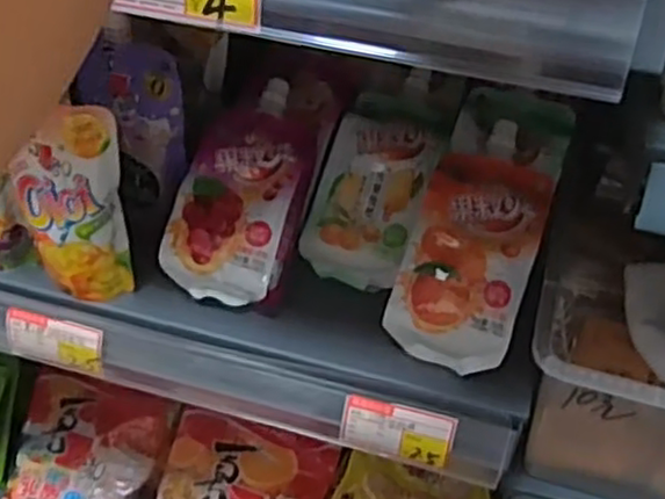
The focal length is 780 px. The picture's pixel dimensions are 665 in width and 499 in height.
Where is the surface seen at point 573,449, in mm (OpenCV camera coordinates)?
(172, 143, 551)

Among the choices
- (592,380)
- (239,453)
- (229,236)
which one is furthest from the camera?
(239,453)

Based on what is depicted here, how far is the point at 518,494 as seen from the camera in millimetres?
566

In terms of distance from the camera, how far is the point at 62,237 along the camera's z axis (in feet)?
1.671

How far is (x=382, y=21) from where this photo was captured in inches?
12.58

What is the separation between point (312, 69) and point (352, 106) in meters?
0.043

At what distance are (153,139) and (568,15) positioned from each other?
1.085 feet

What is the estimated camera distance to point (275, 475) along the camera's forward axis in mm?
796

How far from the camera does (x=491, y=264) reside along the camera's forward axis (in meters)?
0.499

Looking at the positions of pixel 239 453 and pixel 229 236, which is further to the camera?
pixel 239 453

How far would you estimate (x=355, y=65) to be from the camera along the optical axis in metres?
0.612

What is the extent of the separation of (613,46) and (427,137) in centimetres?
27.2

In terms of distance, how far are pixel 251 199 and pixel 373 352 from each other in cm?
13.4

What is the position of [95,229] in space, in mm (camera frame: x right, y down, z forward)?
(-152, -13, 508)

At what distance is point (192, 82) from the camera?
592 mm

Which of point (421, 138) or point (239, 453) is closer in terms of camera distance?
point (421, 138)

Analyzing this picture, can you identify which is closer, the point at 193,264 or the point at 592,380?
the point at 592,380

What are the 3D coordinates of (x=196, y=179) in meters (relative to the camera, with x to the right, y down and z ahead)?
(-0.094, -0.048, 0.549)

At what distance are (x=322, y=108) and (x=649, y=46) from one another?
32.0 centimetres

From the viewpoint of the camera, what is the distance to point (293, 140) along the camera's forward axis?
21.75 inches

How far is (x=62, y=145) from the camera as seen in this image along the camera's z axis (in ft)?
1.553

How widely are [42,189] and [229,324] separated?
154 mm

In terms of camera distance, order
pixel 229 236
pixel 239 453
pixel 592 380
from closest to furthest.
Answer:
1. pixel 592 380
2. pixel 229 236
3. pixel 239 453
